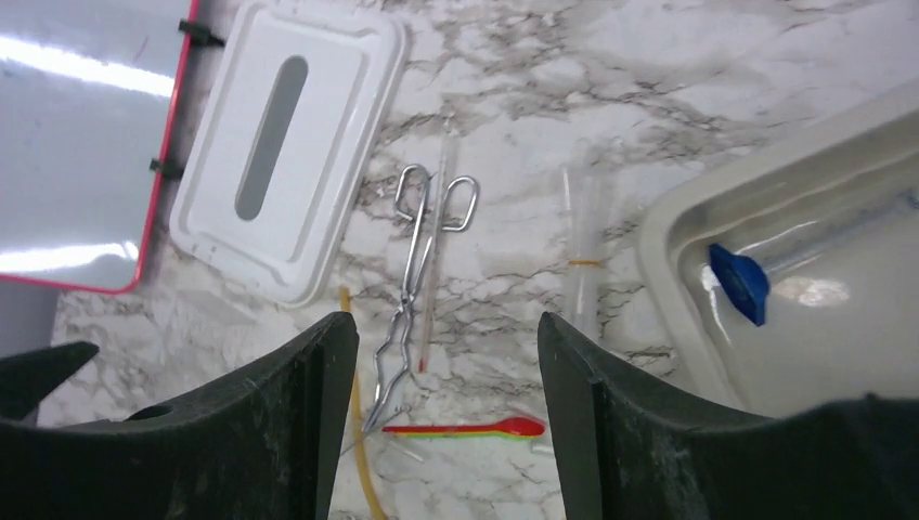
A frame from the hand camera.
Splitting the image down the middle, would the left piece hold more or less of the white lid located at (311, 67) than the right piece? more
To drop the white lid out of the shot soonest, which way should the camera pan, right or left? right
